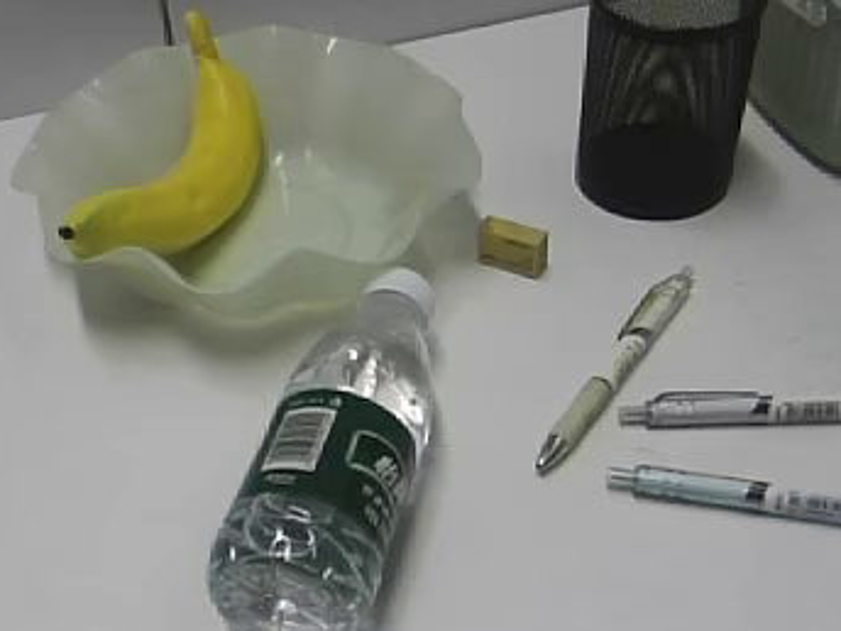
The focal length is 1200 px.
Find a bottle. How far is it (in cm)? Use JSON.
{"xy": [319, 507], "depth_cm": 40.7}
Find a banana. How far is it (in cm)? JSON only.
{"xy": [172, 214], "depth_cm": 55.2}
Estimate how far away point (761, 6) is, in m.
0.54
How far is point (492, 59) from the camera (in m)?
0.71
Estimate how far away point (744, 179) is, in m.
0.62
